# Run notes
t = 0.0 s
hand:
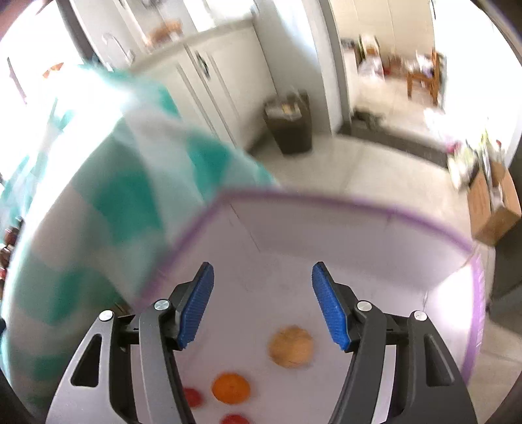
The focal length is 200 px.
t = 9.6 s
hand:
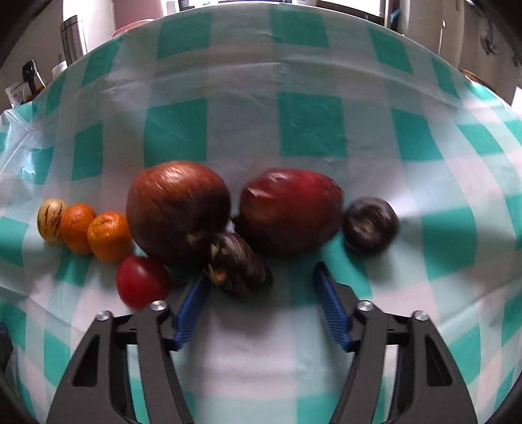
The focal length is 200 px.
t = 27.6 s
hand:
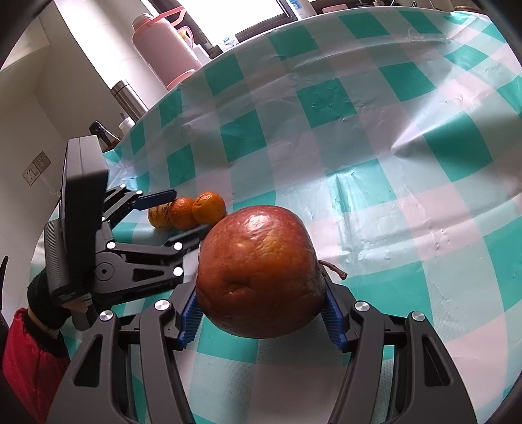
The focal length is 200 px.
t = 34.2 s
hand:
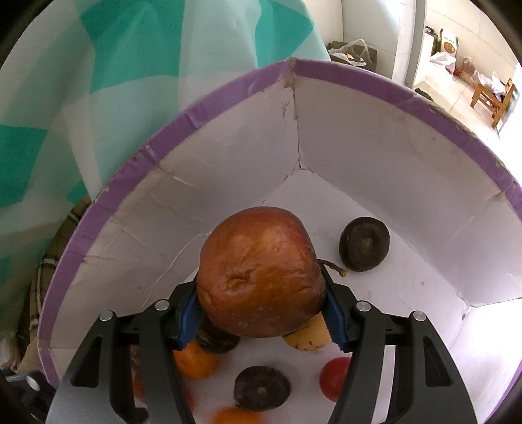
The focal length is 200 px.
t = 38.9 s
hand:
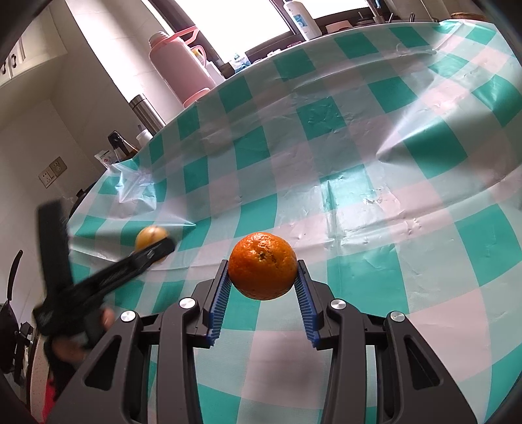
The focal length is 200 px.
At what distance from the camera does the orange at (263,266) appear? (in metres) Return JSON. {"value_m": 0.097}
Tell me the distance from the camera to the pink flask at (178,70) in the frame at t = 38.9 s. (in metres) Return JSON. {"value_m": 0.446}
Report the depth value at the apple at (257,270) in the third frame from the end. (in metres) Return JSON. {"value_m": 0.072}
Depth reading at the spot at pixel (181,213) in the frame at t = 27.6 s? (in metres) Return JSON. {"value_m": 0.228}
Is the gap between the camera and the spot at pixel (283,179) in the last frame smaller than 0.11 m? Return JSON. {"value": false}
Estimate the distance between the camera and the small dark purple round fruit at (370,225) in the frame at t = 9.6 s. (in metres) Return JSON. {"value_m": 0.118}
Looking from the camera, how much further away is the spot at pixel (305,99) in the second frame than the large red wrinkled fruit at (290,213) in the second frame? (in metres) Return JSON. {"value_m": 0.045}
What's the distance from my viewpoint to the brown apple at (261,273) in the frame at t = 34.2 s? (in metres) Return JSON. {"value_m": 0.076}
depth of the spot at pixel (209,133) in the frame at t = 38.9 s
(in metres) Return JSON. {"value_m": 0.319}
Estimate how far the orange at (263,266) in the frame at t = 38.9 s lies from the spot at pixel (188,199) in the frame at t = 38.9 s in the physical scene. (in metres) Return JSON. {"value_m": 0.281}
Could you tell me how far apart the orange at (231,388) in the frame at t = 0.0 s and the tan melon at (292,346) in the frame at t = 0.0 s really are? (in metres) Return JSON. {"value_m": 0.086}
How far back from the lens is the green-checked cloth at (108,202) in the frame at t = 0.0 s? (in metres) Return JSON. {"value_m": 0.119}
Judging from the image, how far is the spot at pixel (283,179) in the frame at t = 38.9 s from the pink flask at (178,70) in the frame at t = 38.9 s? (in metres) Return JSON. {"value_m": 0.516}
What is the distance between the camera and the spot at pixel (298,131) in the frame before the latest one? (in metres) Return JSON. {"value_m": 0.149}
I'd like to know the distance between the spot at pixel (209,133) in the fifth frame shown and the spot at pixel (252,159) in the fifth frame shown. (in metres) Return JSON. {"value_m": 0.106}
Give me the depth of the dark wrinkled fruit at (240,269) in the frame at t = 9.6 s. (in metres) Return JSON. {"value_m": 0.095}
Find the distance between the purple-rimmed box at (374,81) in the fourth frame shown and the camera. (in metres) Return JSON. {"value_m": 0.078}
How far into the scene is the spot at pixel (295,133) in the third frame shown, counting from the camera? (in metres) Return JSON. {"value_m": 0.211}
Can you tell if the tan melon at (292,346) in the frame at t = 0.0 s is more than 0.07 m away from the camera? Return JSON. {"value": true}
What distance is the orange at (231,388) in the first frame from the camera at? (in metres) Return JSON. {"value_m": 0.159}
